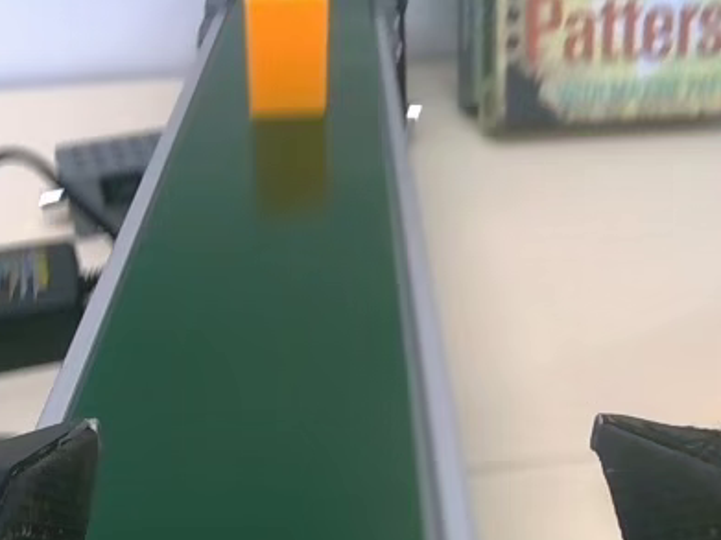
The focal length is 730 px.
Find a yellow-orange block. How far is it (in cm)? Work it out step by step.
Location: (286, 11)
Edge pixels: (248, 43), (327, 43)
Apparent size = 327 - 248 = 79 px
Physical size: about 3.3 cm
Distance from the camera = focal length * physical size / apparent size = 730 * 3.3 / 79 = 30.5 cm
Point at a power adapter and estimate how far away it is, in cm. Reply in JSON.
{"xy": [4, 312], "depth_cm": 29.3}
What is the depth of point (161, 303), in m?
0.20
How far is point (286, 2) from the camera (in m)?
0.29
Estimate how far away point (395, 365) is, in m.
0.18
